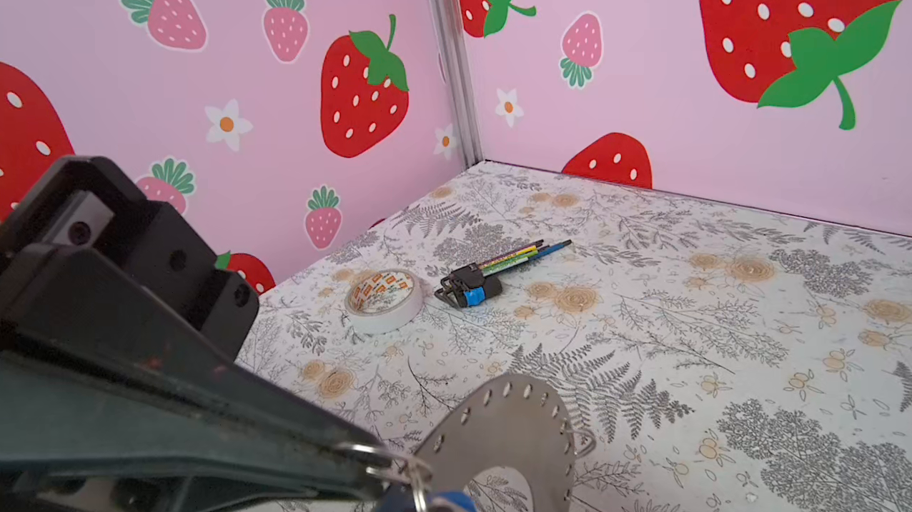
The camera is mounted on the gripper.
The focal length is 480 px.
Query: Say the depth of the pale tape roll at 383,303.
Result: 56.4 cm
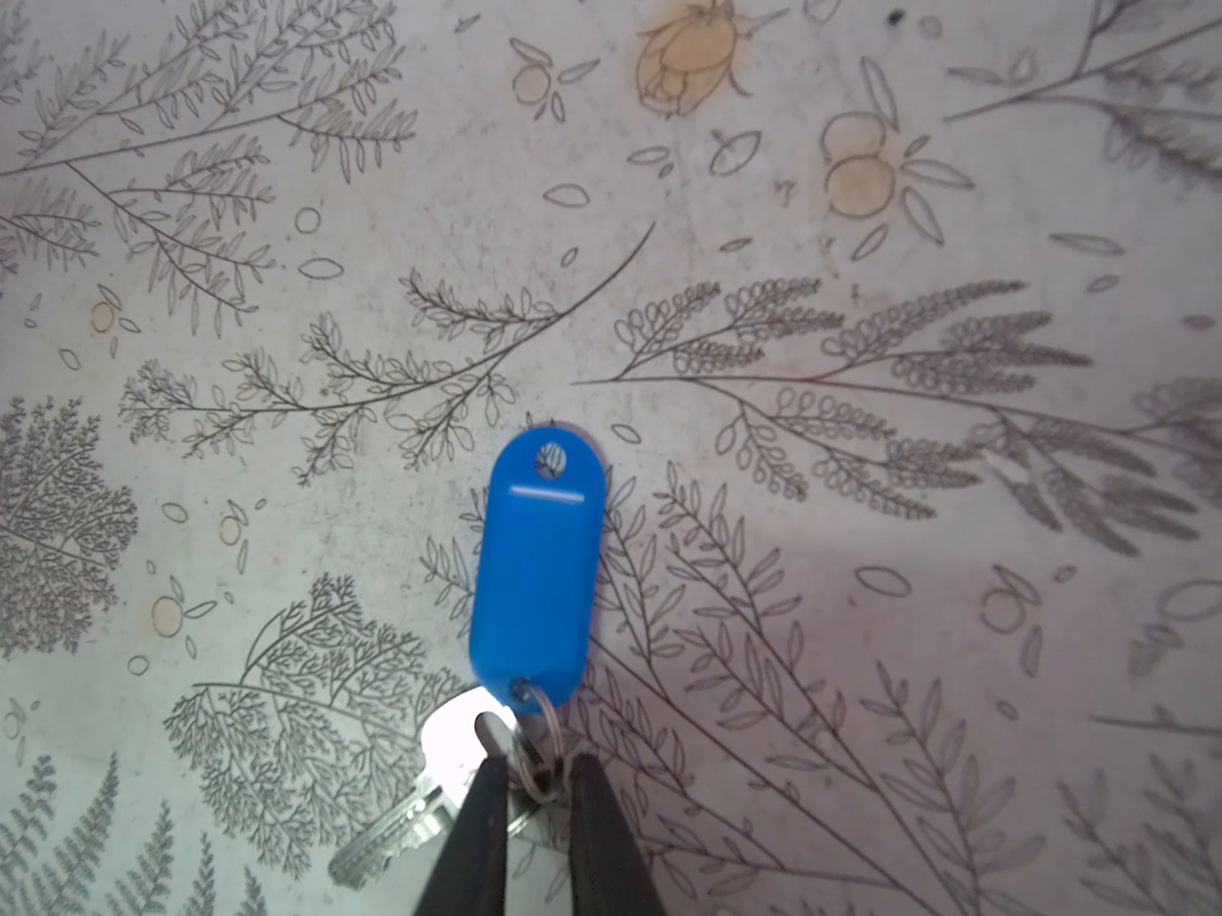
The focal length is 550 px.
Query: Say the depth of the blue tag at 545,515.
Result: 9.9 cm
